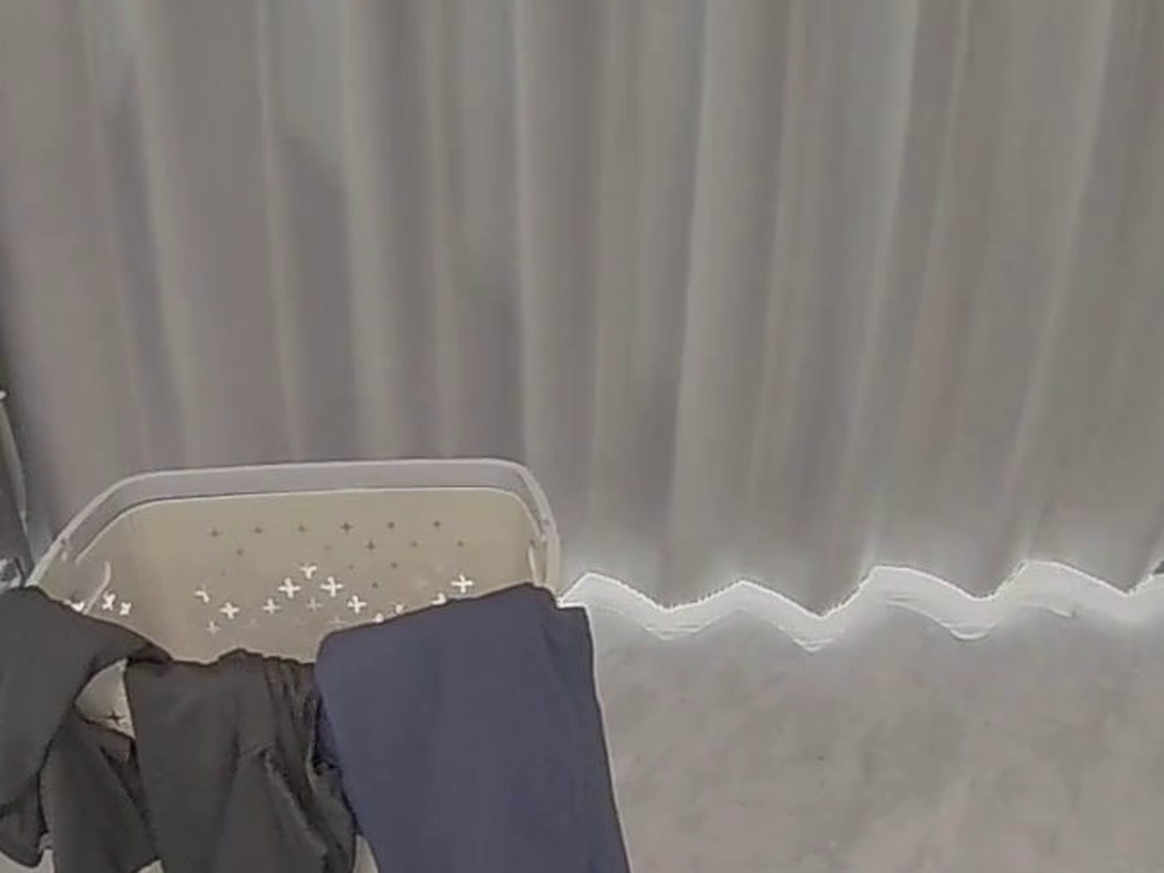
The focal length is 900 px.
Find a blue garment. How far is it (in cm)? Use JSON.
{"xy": [462, 717], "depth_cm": 54.8}
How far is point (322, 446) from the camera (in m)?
1.128
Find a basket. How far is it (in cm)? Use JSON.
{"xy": [210, 562], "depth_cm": 78.9}
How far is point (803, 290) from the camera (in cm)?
100.4
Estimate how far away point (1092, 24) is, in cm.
82.1
